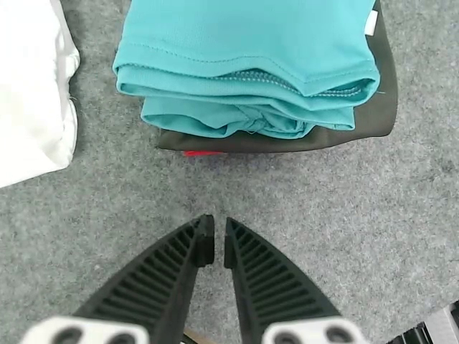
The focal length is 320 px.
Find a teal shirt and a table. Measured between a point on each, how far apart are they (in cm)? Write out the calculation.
Teal shirt: at (244, 42), depth ≈ 18.0 cm
Table: at (301, 194), depth ≈ 24.4 cm
Difference in the image plane ≈ 10.0 cm
Depth difference = 24.4 - 18.0 = 6.4 cm
Distance = sqrt(difference in the image plane^2 + depth difference^2) = sqrt(10.0^2 + 6.4^2) = 11.9 cm
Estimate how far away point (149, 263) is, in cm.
10.2
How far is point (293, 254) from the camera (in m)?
0.24
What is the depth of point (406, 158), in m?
0.27
